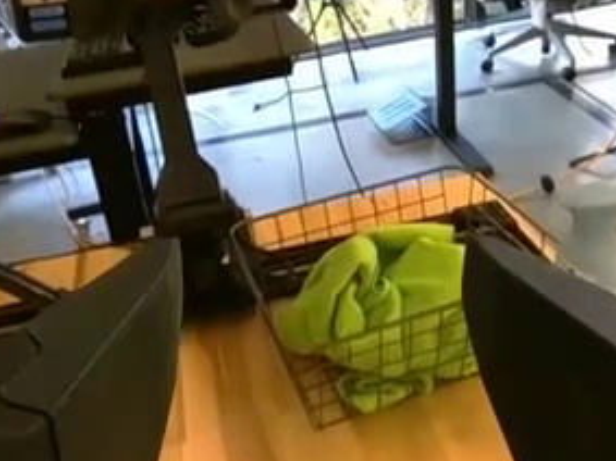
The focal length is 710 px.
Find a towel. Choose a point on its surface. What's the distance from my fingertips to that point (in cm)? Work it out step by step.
Where the fingertips would meet: at (335, 266), depth ~ 10.9 cm
Towel: at (366, 318), depth ~ 65.0 cm
Forward = object depth - fingertip depth = 65.0 - 10.9 = 54.1 cm
Right of the fingertips ~ 8.2 cm
Down from the fingertips ~ 14.1 cm
Distance = sqrt(forward**2 + right**2 + down**2) = sqrt(54.1**2 + 8.2**2 + 14.1**2) = 56.5 cm
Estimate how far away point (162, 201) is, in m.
0.782
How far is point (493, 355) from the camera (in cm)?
9.5
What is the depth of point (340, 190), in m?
2.728
